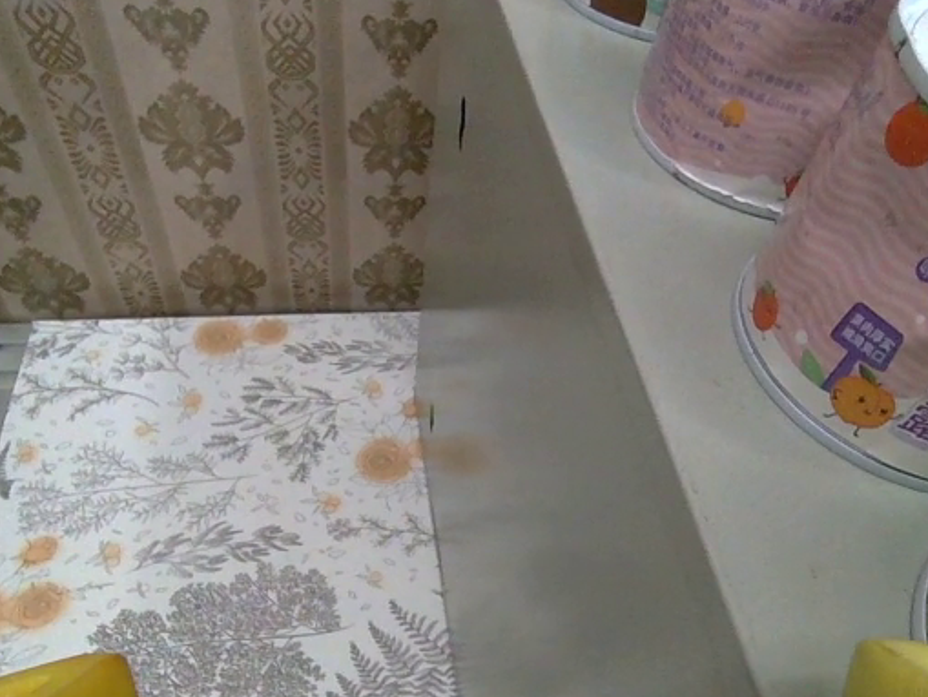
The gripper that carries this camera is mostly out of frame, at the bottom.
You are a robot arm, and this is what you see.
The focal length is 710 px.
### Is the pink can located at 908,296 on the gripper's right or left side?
Right

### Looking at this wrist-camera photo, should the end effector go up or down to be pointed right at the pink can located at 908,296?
Up

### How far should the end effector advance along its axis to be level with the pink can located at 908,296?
4.1 centimetres

